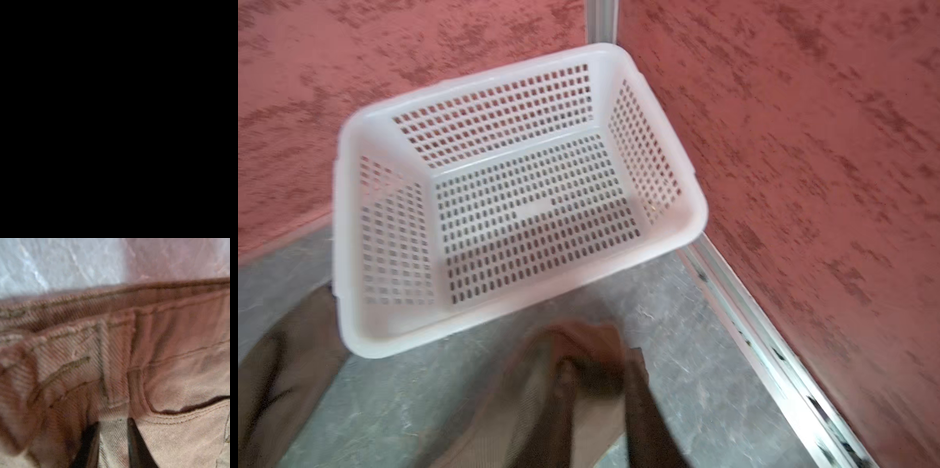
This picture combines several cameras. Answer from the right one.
What is the depth gap between the gripper fingertips and the white perforated basket near (x=342, y=203), along the approach direction only? (Unit: inches) Answer in JSON.
=> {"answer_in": 7.3}
How much do the fingers need to go left or right to get in line with the white perforated basket near (x=342, y=203)? (Unit: inches) Answer in JSON. Positive means left.
=> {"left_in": 9.8}
